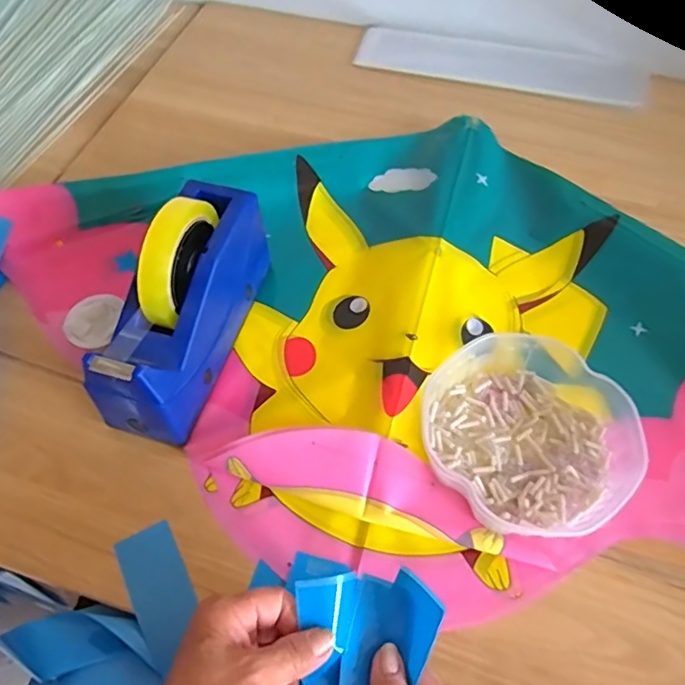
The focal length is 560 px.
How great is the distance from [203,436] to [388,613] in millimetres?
201

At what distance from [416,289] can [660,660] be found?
33.0 cm

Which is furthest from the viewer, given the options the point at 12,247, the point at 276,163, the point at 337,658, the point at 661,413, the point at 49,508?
the point at 276,163

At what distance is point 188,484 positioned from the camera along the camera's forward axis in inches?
17.20

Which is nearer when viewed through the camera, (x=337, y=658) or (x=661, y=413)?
(x=337, y=658)

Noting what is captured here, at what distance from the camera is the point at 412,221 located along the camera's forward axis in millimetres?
573

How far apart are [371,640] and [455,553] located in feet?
0.340

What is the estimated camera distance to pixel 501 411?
46.2 cm

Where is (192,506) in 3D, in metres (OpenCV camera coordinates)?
(-0.114, 0.124, 0.428)

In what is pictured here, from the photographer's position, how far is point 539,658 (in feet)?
1.216

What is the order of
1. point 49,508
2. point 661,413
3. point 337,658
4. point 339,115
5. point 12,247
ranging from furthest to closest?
point 339,115, point 12,247, point 661,413, point 49,508, point 337,658

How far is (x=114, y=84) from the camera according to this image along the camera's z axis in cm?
73.2

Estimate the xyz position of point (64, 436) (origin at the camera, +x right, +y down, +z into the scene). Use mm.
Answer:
(-227, 77, 460)

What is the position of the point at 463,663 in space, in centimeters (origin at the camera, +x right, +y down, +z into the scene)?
(7.9, 21.0, 36.9)

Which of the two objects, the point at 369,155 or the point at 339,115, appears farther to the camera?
the point at 339,115

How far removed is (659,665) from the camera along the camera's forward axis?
0.372 m

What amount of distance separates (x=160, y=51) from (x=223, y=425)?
0.579 metres

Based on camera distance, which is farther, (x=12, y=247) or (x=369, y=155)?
(x=369, y=155)

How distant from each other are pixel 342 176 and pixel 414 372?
10.18 inches

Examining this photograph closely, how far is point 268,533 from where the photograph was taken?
41.4 centimetres

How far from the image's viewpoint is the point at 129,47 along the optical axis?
78.4cm

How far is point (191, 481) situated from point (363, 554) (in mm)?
144

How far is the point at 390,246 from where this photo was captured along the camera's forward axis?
55.9 cm
